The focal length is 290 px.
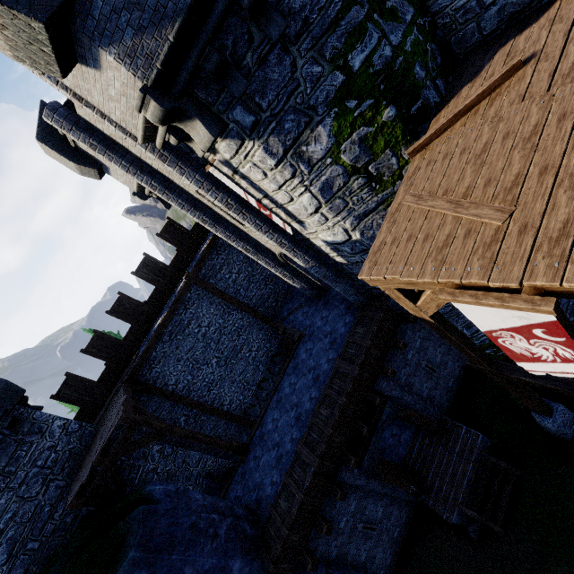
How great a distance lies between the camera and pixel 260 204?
753 cm

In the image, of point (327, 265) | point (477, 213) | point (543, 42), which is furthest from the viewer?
point (327, 265)

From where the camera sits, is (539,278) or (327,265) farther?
(327,265)

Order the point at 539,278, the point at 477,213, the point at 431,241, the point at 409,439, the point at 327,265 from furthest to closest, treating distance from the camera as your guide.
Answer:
1. the point at 409,439
2. the point at 327,265
3. the point at 431,241
4. the point at 477,213
5. the point at 539,278

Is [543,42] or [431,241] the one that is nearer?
[431,241]

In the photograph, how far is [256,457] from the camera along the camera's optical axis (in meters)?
11.0

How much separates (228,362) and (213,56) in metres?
12.5

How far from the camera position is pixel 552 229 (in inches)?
120

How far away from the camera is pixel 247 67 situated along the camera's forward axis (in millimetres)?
5223

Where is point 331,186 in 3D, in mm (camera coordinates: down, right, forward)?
(-2350, 1034, 6684)

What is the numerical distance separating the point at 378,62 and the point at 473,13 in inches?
87.9

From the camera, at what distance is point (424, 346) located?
11.0m

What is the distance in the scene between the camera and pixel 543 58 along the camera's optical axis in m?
4.36

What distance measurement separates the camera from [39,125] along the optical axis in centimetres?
929

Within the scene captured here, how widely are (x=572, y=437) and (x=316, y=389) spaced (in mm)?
7904

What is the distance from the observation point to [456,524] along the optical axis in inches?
395

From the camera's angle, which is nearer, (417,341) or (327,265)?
(327,265)

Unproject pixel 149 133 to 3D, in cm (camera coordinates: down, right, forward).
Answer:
(-342, -306, 639)

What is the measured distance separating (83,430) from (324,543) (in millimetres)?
9261

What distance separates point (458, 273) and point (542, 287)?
0.83 meters

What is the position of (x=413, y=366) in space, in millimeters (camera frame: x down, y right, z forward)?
(2969, 4747, 10734)

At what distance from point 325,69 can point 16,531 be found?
14.8 metres

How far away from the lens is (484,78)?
17.2 ft
